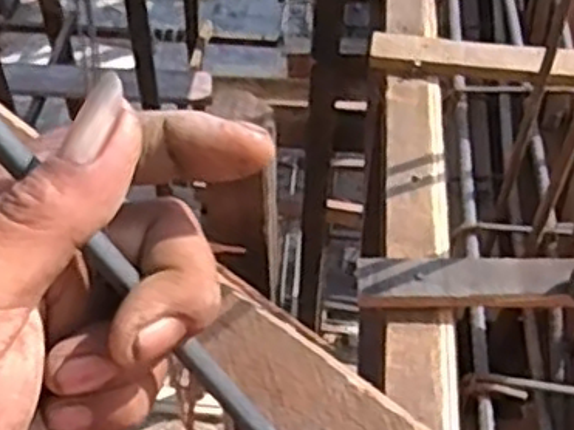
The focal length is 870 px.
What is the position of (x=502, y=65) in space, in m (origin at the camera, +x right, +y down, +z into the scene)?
(0.207, -0.144, 0.841)

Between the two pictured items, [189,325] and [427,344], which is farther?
[427,344]

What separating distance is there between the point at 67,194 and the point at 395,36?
28.22 inches

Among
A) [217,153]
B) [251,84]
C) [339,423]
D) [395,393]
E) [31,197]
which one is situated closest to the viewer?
[31,197]

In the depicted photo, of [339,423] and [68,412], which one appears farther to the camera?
[339,423]

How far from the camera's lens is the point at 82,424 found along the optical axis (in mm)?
243

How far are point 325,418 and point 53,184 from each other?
0.39 meters

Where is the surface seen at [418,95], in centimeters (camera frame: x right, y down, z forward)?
(12.6, -11.5, 83.5)

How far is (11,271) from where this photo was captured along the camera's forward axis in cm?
18.8

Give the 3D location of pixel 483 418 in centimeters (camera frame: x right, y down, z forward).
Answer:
(15.3, 15.8, 67.3)

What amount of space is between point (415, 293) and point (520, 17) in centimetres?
49.1

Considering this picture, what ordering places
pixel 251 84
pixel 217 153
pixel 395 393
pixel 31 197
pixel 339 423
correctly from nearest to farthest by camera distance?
1. pixel 31 197
2. pixel 217 153
3. pixel 339 423
4. pixel 395 393
5. pixel 251 84

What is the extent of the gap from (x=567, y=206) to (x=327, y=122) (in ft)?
2.66

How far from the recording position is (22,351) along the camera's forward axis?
196 mm

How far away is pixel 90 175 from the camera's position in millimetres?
196

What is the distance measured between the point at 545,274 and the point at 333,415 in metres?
0.22

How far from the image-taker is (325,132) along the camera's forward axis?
5.111ft

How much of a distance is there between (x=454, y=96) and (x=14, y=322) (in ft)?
2.48

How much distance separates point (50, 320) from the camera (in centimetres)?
23.4

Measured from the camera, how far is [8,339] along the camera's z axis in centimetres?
19.0

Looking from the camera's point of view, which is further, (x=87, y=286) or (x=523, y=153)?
(x=523, y=153)

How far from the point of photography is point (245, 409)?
256 mm

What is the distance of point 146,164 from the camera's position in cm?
22.7
